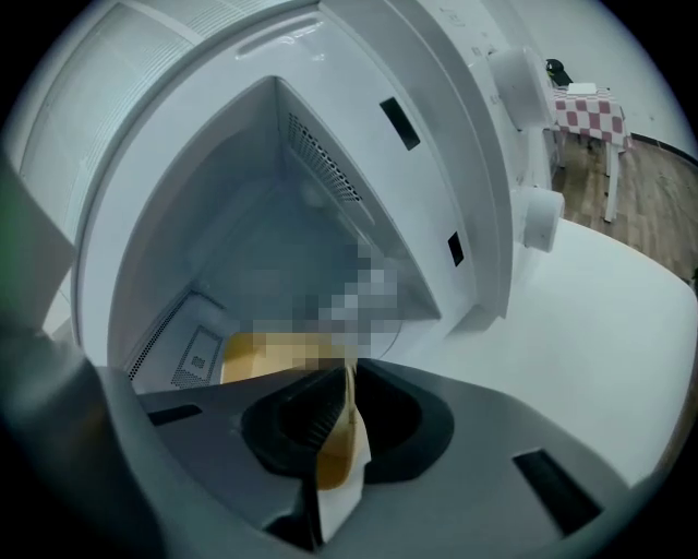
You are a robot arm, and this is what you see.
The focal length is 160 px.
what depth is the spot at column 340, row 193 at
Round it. About 10cm.
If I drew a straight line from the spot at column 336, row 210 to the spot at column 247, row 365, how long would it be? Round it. Somewhere around 18cm.
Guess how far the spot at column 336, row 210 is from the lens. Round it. Roughly 14cm.
